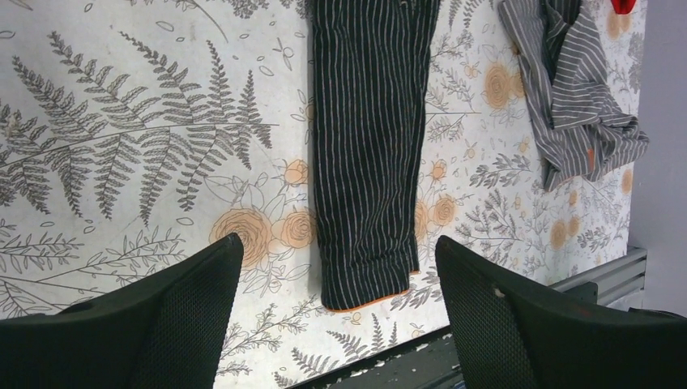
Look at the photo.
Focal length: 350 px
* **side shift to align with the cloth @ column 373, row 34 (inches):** right: 0.8
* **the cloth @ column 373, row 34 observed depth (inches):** 9.6
